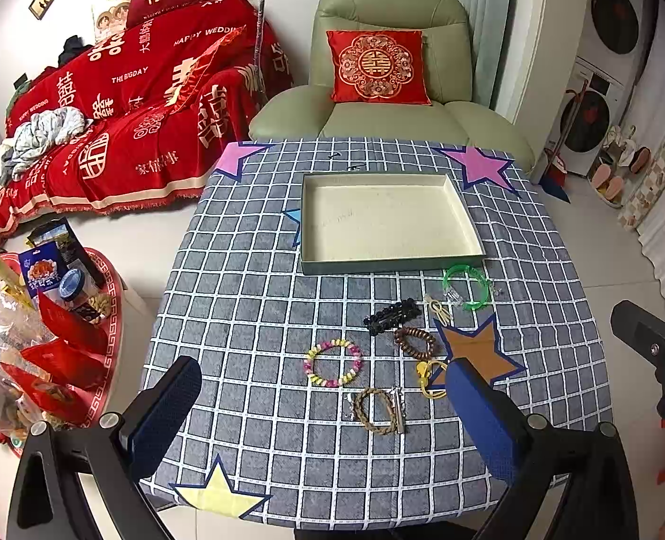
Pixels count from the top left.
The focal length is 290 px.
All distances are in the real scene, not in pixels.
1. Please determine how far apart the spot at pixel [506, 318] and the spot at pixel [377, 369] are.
22.1 centimeters
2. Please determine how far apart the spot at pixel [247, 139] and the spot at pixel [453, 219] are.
84.9 centimeters
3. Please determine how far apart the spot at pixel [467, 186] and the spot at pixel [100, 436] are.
66.6 centimeters
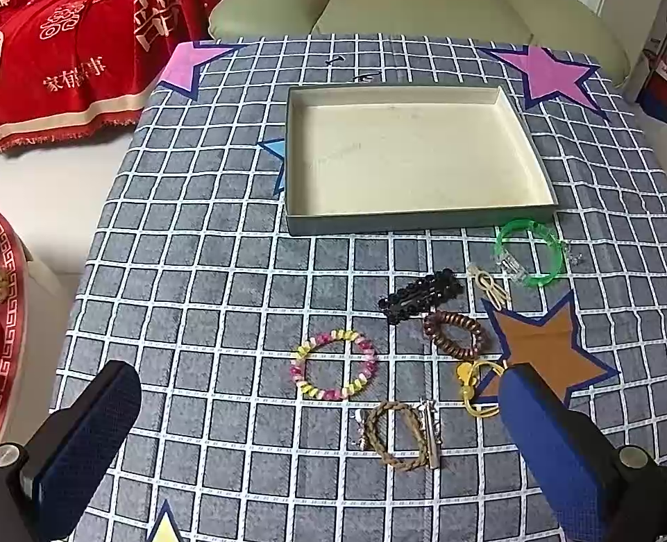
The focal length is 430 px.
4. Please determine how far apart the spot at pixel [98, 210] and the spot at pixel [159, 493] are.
109.1 centimeters
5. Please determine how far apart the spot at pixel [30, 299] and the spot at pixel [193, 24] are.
76.5 centimeters
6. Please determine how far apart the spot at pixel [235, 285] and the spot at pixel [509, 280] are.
27.3 centimeters
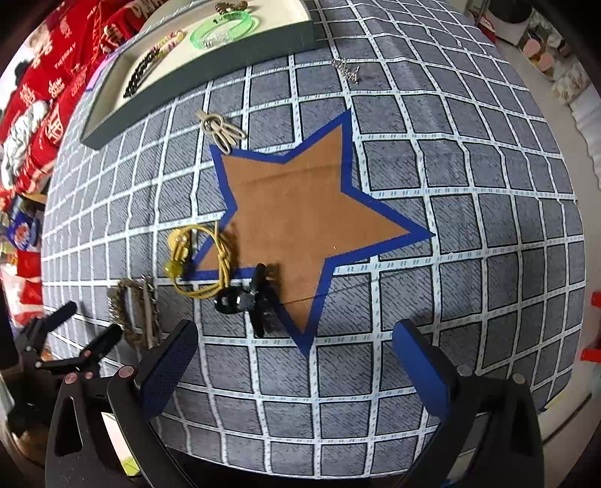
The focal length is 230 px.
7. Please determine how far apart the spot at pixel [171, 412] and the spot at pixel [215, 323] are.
11.3 centimeters
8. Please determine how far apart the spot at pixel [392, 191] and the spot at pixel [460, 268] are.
6.5 centimeters
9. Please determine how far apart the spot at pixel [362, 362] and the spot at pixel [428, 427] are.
8.4 centimeters
